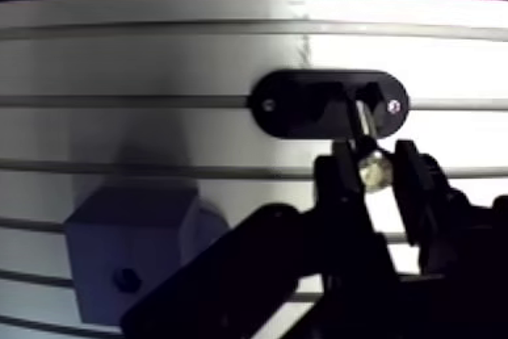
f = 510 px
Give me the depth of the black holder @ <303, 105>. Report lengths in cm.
Looks like 32.1 cm.
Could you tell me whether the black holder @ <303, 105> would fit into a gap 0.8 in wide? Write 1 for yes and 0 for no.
0
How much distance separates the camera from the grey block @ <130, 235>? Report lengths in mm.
The camera is 280 mm from the grey block @ <130, 235>.
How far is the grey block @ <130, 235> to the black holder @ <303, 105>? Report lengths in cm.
~13.4 cm
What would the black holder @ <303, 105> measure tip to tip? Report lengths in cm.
It's about 10.7 cm long.
